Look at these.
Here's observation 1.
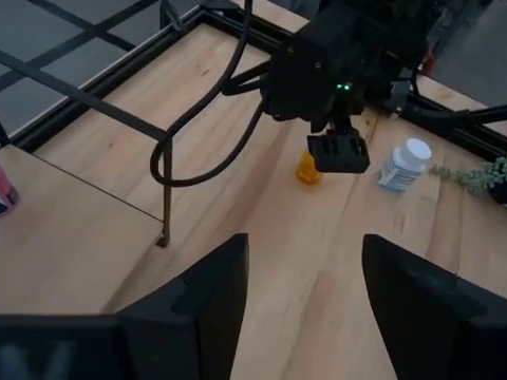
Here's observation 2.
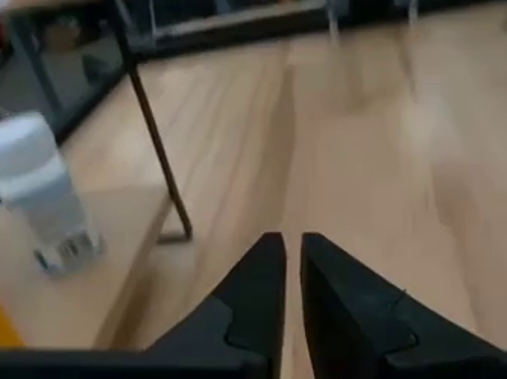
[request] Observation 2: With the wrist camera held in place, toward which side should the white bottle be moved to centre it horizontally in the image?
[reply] right
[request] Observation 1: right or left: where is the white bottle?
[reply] right
